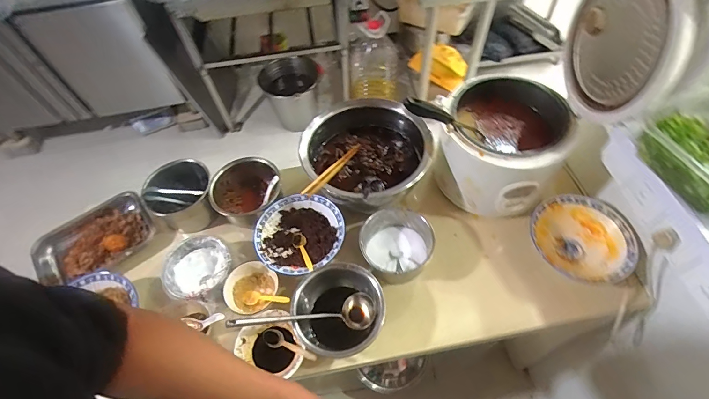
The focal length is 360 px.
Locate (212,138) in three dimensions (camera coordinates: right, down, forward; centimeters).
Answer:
(-72.1, -30.9, 185.9)

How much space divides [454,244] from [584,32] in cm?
49.2

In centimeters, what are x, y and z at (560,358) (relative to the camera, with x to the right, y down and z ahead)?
(59.5, 45.8, 105.2)

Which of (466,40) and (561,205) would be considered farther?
(466,40)

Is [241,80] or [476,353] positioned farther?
[241,80]

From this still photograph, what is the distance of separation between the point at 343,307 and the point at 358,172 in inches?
11.76

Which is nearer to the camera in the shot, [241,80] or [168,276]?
[168,276]

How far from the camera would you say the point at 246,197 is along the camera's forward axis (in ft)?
2.95

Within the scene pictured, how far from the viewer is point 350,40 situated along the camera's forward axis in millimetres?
1835

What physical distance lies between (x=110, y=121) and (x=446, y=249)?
1.67m

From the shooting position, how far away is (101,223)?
84.1cm

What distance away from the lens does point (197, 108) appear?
5.505 feet

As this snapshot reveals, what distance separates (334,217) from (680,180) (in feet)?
1.94

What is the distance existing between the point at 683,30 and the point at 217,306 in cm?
87.8

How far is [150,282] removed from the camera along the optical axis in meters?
0.79

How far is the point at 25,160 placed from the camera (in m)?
1.73

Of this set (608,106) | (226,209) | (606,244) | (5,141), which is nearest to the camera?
(608,106)

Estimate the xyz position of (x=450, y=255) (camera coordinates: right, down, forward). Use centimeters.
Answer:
(21.1, 12.3, 80.3)

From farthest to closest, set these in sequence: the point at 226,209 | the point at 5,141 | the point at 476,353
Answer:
the point at 5,141 > the point at 476,353 > the point at 226,209

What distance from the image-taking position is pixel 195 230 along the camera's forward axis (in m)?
0.86

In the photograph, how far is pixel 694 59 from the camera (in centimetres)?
53.9

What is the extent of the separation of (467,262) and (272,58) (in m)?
1.23

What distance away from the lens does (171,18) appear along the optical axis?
1135 millimetres
